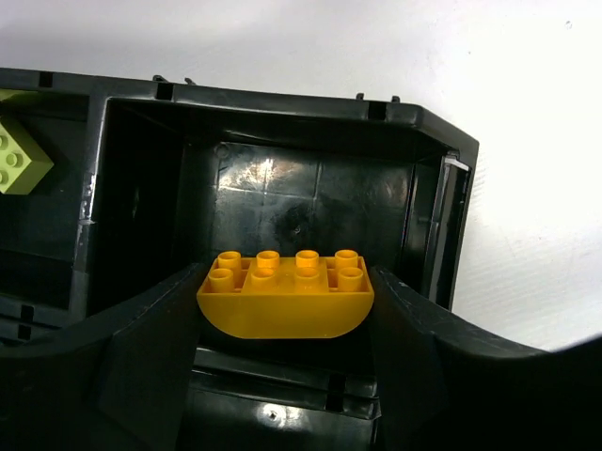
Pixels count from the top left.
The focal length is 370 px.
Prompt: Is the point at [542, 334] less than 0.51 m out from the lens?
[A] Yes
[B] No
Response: A

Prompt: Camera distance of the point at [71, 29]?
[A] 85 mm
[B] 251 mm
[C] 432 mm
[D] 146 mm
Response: B

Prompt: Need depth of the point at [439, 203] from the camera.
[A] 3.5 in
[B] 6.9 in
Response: B

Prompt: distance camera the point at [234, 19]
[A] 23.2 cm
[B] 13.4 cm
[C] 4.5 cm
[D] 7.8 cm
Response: A

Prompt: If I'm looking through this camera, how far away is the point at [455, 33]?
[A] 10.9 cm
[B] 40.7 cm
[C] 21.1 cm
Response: C

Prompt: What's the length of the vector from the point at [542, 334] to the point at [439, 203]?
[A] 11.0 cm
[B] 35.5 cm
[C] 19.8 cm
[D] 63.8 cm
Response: A

